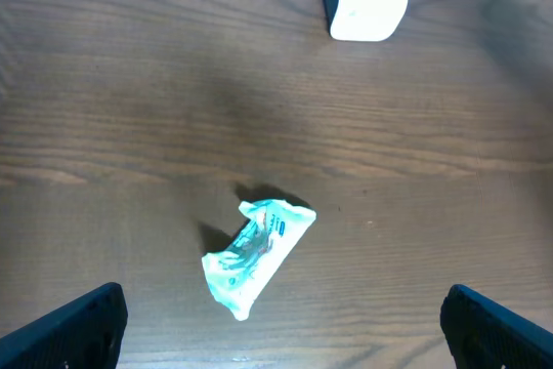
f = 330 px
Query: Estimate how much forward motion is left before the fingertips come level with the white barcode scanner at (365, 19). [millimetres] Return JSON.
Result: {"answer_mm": 381}
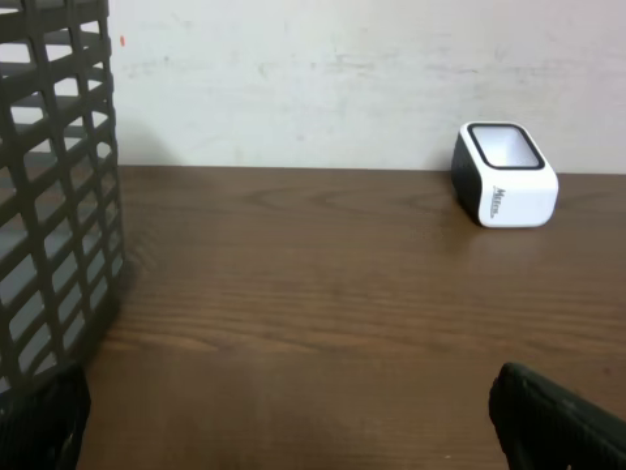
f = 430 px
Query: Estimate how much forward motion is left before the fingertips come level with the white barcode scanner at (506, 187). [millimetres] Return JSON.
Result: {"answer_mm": 365}
